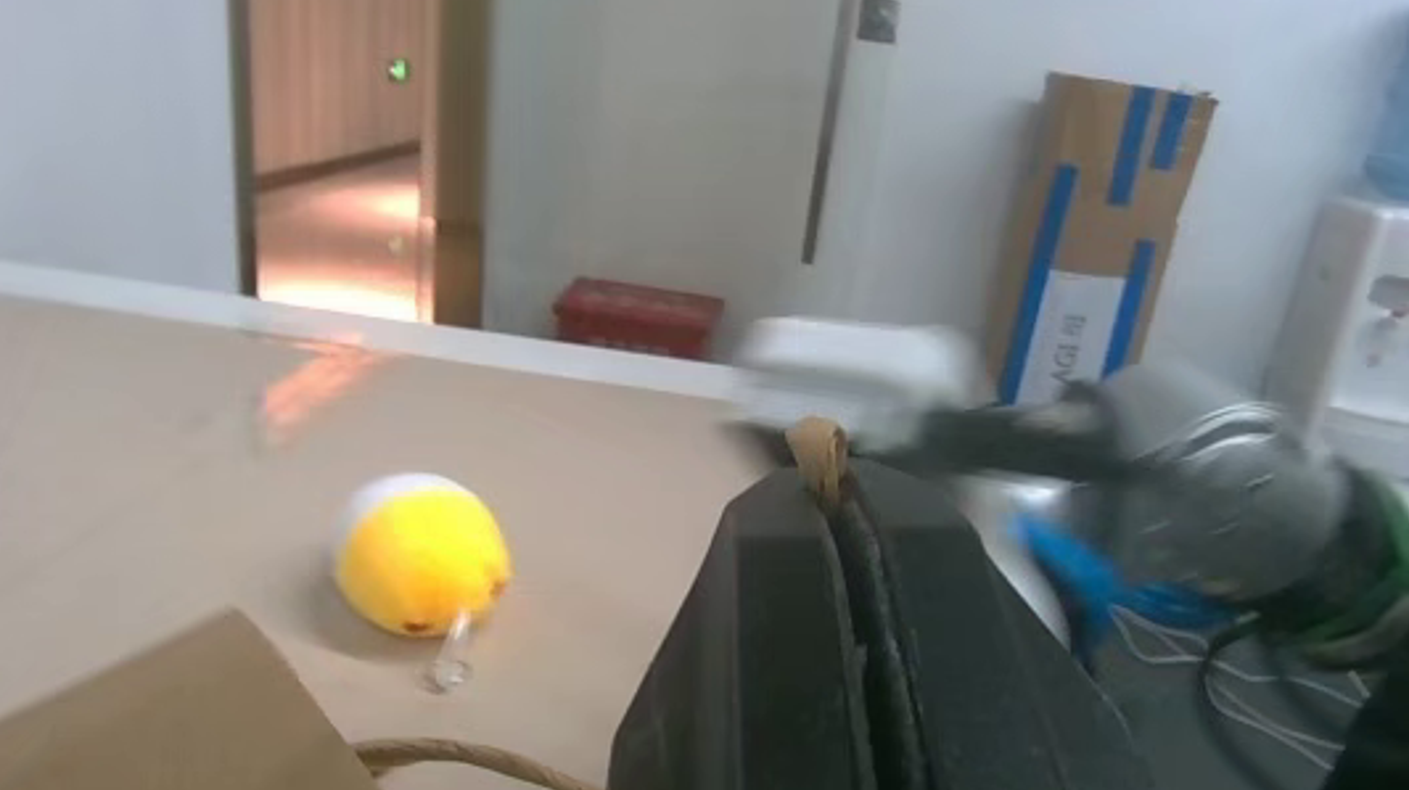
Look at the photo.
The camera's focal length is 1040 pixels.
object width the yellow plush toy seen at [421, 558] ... 7.5 cm.
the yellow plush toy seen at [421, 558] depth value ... 40.9 cm.
